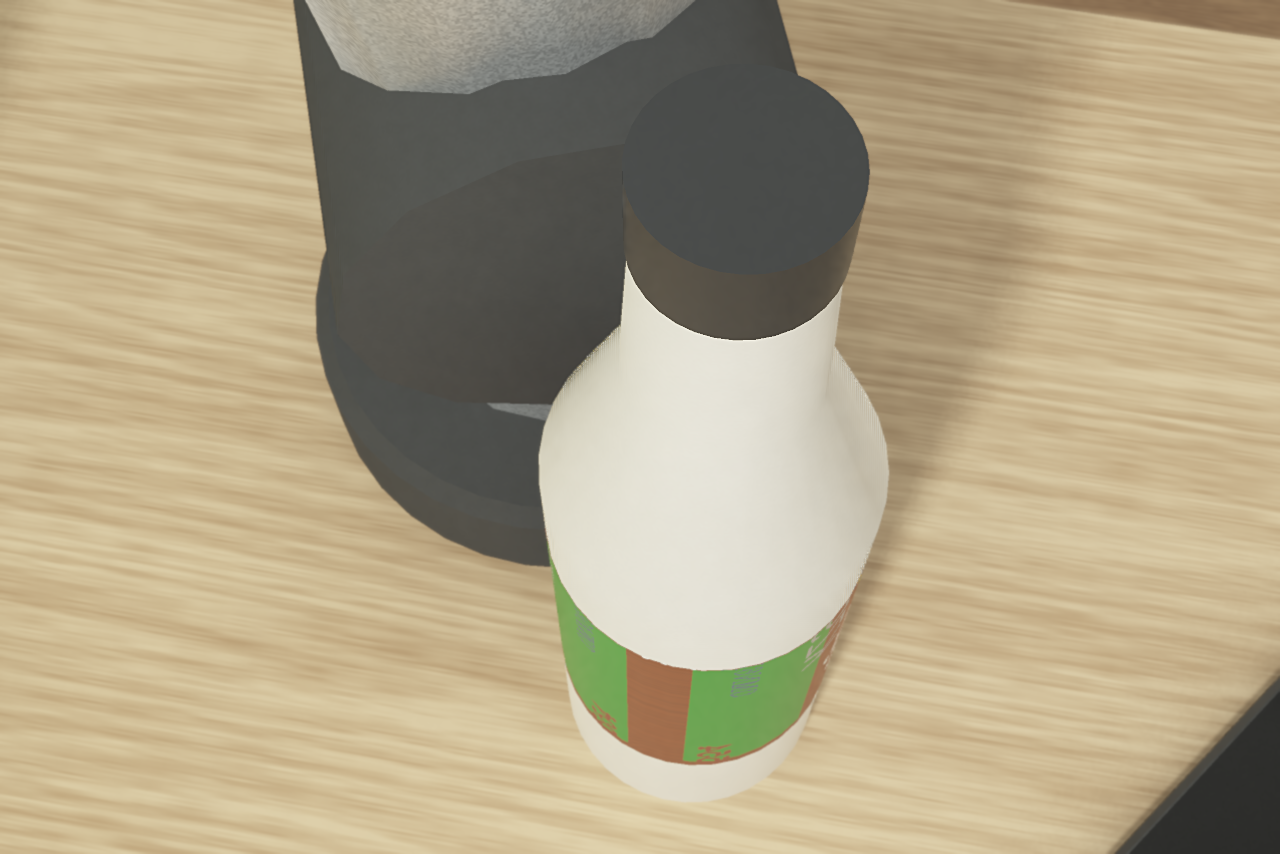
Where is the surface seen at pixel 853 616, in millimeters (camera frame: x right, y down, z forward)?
(53, 47, 421)

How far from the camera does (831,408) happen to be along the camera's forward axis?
0.831 ft

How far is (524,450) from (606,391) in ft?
0.482

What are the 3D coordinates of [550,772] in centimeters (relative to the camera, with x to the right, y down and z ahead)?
(-2.2, 8.3, 40.5)

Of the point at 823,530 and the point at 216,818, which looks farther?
the point at 216,818

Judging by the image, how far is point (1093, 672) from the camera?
1.362 ft

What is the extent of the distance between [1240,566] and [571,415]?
0.227m

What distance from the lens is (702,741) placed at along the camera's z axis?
0.345 meters

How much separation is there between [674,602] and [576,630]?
5.1 centimetres

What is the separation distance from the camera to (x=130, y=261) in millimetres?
462

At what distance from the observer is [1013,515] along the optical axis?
1.417 ft

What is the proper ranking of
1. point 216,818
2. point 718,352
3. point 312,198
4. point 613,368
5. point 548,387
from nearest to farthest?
point 718,352, point 613,368, point 548,387, point 216,818, point 312,198

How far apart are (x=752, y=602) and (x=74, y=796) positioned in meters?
0.211

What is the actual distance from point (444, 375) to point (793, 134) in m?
0.144

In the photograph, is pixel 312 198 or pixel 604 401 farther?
pixel 312 198

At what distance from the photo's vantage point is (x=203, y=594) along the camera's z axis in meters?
0.423

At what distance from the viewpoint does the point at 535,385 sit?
0.346 metres

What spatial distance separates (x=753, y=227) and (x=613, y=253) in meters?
0.105

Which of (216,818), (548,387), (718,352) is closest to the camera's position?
(718,352)

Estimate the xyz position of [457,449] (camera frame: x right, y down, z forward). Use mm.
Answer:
(-44, 5, 401)

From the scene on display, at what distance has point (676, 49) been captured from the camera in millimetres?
284

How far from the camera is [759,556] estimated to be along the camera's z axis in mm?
263
